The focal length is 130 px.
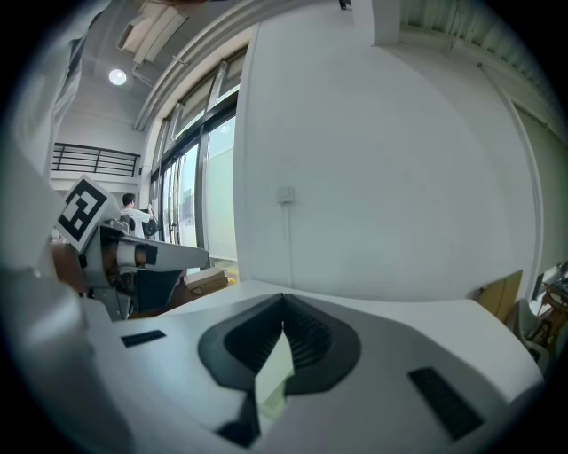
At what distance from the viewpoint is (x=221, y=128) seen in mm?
1477

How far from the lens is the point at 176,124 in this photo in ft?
7.493

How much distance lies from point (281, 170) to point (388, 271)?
2.446ft

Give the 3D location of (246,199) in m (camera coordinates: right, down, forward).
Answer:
(-0.240, -0.177, 0.823)

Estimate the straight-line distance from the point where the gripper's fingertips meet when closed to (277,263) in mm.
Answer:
661

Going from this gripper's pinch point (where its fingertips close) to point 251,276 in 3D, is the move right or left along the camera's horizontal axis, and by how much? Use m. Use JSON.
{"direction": "left", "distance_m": 0.204}

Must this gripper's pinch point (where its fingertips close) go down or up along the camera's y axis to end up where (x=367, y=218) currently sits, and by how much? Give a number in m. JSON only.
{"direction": "up", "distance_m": 0.095}

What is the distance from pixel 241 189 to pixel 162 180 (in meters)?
2.788

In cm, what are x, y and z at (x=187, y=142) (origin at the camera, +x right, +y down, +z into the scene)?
(-163.1, -145.0, 175.3)

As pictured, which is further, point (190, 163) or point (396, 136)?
point (190, 163)

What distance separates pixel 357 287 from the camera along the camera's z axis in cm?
56.7

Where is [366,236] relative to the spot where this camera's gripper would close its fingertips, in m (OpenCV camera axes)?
(0.377, -0.015, 0.446)

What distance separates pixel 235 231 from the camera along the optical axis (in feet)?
2.775

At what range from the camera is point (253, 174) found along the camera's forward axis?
2.612 feet

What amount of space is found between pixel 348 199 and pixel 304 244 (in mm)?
306

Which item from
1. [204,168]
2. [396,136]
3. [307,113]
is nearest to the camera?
[396,136]

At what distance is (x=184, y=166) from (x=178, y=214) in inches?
31.65

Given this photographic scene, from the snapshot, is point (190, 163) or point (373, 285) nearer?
point (373, 285)

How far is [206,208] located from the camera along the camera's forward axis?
1.562 m

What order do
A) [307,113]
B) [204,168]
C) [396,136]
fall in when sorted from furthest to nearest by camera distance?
[204,168] > [307,113] > [396,136]

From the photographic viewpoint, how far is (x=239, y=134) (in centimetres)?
83.0

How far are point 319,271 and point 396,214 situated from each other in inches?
17.94

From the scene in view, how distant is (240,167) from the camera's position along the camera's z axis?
0.823 meters

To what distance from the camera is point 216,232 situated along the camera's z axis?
1485 mm

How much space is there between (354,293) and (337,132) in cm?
81.0

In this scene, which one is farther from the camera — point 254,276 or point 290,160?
point 254,276

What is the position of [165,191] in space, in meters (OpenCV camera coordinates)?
(-2.346, -0.730, 2.097)
